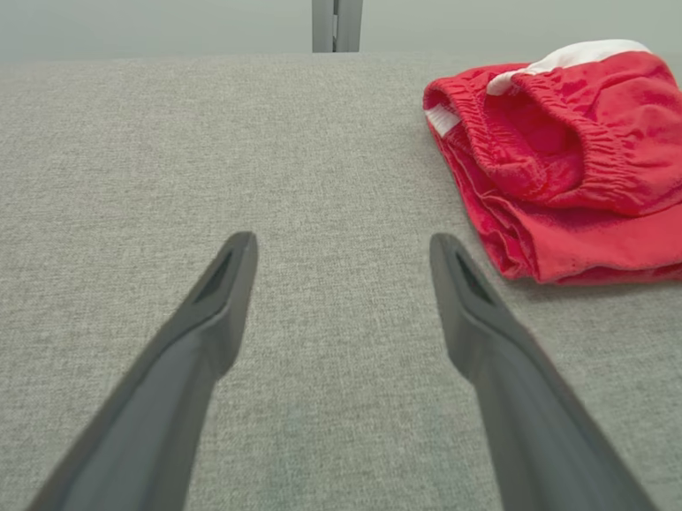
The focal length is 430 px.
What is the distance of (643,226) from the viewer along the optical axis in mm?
181

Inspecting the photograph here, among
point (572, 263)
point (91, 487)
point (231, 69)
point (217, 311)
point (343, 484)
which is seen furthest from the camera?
point (231, 69)

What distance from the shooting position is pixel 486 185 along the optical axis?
20.7 centimetres

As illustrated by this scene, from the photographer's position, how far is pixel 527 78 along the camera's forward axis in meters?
0.213

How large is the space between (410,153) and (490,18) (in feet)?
1.827

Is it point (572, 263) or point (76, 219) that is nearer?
point (572, 263)

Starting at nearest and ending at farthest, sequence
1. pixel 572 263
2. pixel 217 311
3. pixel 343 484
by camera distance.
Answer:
pixel 217 311, pixel 343 484, pixel 572 263

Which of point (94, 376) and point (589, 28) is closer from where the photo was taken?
point (94, 376)

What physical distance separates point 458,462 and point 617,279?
0.104 metres

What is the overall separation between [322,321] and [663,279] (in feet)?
0.502

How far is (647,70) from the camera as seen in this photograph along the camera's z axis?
0.235 m

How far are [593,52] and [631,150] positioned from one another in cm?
9.1

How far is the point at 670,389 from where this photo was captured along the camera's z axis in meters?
0.164

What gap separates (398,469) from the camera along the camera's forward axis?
14.3 centimetres

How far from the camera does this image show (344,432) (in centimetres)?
14.8

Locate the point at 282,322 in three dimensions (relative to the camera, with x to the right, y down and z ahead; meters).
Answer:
(-0.023, 0.026, 0.171)

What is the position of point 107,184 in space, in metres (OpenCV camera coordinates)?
(-0.122, -0.037, 0.218)

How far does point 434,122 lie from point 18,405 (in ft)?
0.752

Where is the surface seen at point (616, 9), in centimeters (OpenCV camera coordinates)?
(45.9, -41.0, 68.3)

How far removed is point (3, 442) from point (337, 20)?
25.83 inches

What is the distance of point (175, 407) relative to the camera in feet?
0.217

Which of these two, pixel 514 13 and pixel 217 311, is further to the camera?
pixel 514 13

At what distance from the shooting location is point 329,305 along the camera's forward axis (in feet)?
0.582
